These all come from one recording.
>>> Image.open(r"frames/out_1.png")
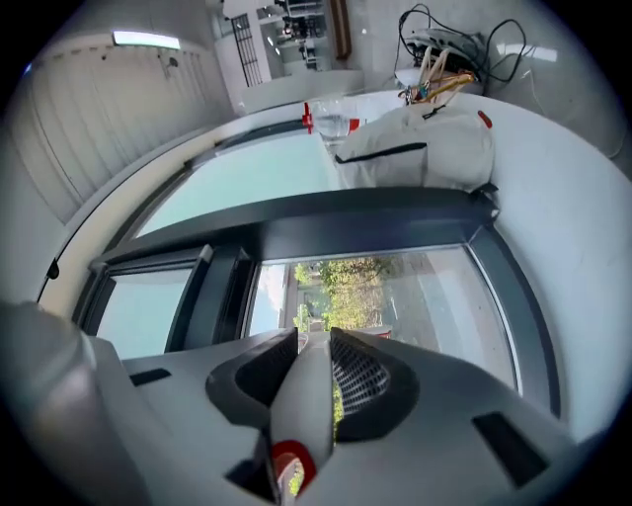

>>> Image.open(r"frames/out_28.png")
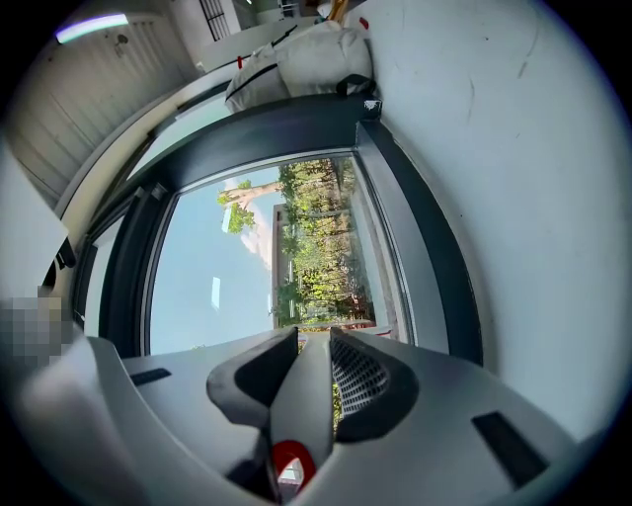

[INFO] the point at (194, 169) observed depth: 12.1 inches
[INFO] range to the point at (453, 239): 5.6 inches
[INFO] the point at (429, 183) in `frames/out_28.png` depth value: 6.7 inches
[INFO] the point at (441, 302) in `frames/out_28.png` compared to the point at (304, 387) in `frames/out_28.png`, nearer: The point at (304, 387) in `frames/out_28.png`
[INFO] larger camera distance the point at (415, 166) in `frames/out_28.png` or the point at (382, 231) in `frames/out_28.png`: The point at (382, 231) in `frames/out_28.png`
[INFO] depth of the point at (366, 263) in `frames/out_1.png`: 14.0 inches
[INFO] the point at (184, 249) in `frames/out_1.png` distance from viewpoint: 11.5 inches
